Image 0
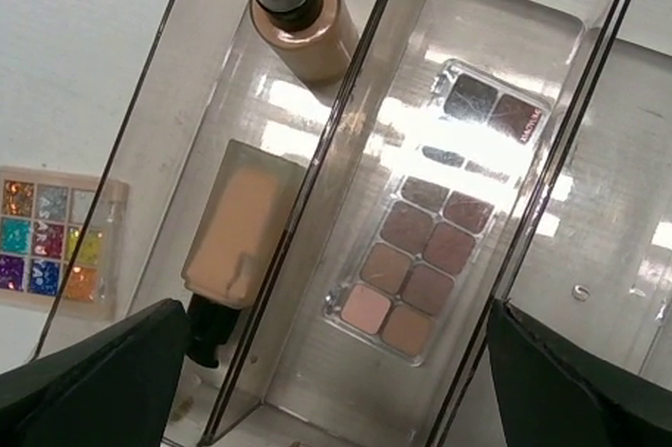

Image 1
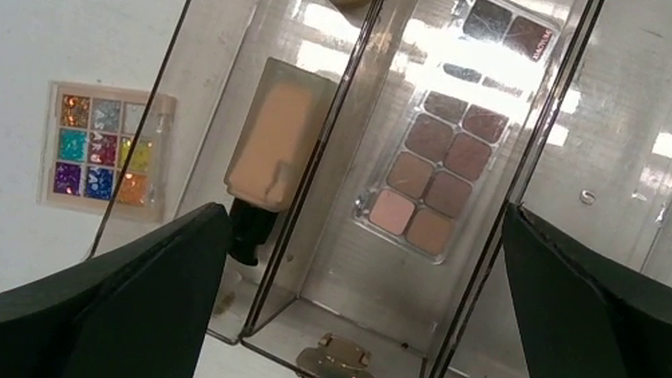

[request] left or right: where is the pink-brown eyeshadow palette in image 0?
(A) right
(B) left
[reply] (A) right
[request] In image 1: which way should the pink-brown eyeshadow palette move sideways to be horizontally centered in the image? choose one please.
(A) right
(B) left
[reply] (B) left
